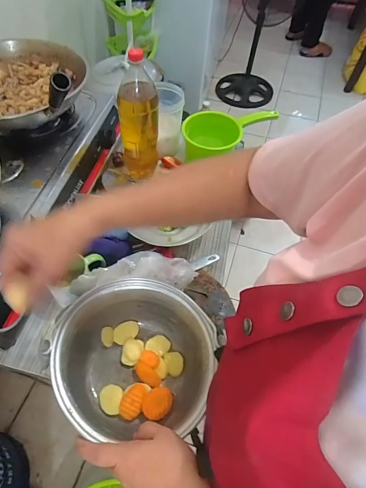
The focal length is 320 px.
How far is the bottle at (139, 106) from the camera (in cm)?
74.9
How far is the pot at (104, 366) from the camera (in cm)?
48.0
